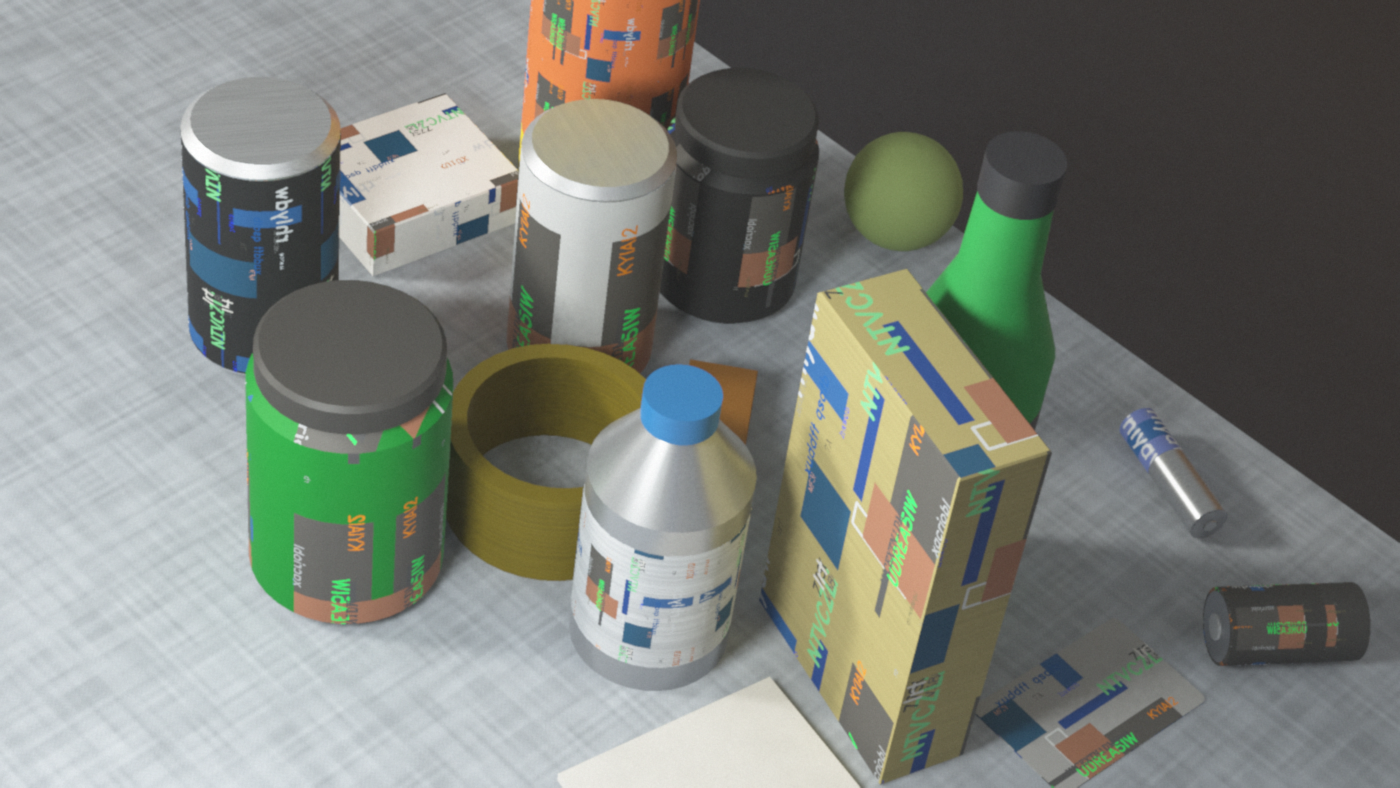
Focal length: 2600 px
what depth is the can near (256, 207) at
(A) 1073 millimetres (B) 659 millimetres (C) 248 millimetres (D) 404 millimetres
A
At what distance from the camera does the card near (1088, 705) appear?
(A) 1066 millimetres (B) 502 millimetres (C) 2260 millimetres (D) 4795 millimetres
A
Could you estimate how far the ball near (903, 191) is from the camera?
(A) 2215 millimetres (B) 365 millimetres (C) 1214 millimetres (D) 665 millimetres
C
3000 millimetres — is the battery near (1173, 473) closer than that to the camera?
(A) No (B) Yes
B
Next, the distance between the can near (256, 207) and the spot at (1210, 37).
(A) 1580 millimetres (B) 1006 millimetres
A
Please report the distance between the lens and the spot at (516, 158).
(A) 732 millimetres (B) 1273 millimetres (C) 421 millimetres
B
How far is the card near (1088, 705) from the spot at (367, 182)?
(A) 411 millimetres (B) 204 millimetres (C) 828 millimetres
A
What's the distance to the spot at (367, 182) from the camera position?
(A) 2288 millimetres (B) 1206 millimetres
B
